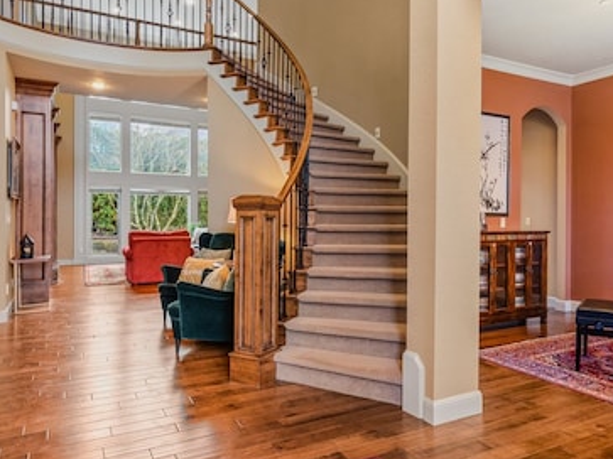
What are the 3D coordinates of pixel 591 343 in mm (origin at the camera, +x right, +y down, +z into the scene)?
(2761, 1094, 4494)

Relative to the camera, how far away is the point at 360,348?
3.41 m

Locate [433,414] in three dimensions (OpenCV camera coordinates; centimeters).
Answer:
(73, 106, 275)

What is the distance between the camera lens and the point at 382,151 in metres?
5.87

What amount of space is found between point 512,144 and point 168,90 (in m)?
4.87

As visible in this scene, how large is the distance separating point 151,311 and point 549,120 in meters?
5.98

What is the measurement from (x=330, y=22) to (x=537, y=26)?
292 centimetres

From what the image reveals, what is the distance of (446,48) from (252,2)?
320 inches

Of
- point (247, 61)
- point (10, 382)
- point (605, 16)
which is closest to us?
point (10, 382)

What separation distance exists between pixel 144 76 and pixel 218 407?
4.86 metres

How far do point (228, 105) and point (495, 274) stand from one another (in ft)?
12.8

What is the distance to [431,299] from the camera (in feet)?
9.07

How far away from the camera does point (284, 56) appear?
684 cm

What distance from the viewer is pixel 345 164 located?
5.50m

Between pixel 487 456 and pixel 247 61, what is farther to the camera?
pixel 247 61

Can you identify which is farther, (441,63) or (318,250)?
(318,250)

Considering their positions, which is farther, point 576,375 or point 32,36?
point 32,36

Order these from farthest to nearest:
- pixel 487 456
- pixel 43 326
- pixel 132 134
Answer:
pixel 132 134, pixel 43 326, pixel 487 456

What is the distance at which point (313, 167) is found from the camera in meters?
5.21

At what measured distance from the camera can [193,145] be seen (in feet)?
42.6

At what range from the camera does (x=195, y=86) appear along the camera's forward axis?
690 cm

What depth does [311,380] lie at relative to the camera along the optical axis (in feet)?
11.0

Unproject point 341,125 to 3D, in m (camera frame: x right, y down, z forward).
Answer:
(0.50, -1.41, 6.41)
